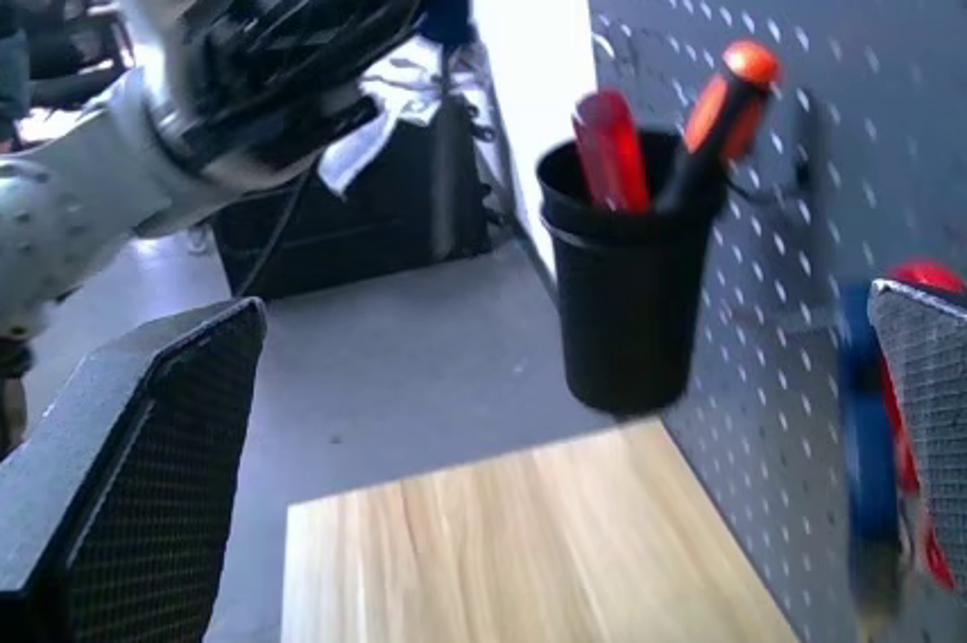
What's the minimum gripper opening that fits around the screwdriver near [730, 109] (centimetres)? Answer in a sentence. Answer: The width of the screwdriver near [730, 109] is 2.6 centimetres.
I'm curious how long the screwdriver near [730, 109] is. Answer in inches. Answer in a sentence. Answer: The length of the screwdriver near [730, 109] is about 2.6 inches.
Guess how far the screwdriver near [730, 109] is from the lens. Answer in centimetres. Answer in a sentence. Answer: From the lens, the screwdriver near [730, 109] is about 35.2 centimetres away.
